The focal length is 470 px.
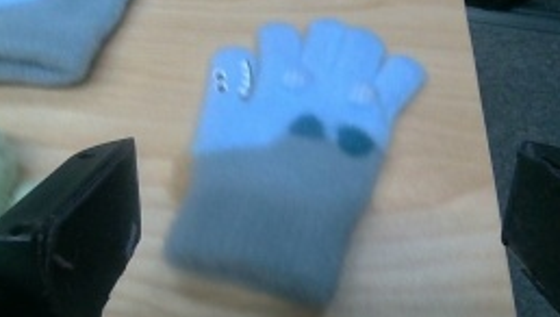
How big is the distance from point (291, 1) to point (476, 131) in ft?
0.37

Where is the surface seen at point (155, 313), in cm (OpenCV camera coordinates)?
(-4.0, 4.9, 15.0)

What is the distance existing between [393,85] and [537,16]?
1171 millimetres

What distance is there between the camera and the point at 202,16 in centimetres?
23.1

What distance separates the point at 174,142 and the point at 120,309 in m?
0.07

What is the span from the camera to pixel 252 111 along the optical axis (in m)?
0.18

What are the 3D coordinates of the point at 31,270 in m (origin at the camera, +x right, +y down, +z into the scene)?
(-0.032, 0.015, 0.061)

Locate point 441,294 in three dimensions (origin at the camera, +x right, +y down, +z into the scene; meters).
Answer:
(0.053, 0.045, 0.157)

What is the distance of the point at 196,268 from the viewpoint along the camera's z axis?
0.15 m

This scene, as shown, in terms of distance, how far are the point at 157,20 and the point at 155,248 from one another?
119 millimetres

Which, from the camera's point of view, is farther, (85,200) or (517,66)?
(517,66)

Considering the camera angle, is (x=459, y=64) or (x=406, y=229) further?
(x=459, y=64)

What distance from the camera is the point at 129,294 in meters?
0.15

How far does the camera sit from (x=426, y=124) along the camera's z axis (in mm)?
197

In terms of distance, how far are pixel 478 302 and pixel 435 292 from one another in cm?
1.4

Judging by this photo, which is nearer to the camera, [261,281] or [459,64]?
[261,281]

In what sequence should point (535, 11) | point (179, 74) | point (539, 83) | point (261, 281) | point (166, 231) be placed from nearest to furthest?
point (261, 281) → point (166, 231) → point (179, 74) → point (539, 83) → point (535, 11)

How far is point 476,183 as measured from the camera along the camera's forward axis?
0.18 meters

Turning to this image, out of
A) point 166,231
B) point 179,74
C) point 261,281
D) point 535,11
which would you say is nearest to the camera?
point 261,281

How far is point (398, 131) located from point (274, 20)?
8.5cm

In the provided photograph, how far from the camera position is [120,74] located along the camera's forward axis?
207 mm

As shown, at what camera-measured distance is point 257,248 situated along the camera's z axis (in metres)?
0.15

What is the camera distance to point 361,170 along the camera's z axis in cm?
16.8
